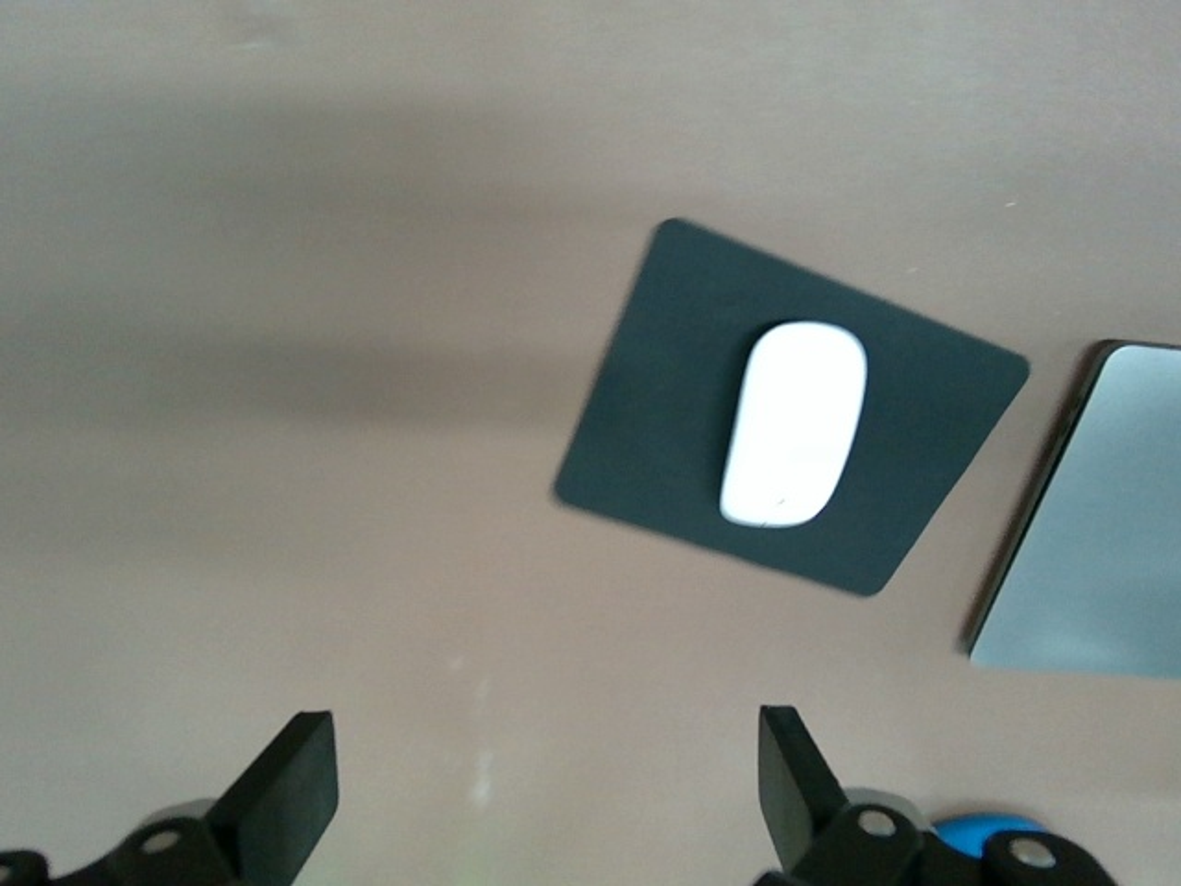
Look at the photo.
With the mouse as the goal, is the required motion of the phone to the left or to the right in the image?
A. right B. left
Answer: B.
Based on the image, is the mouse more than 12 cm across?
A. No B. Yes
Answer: A.
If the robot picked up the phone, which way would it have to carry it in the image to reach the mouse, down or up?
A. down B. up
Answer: B.
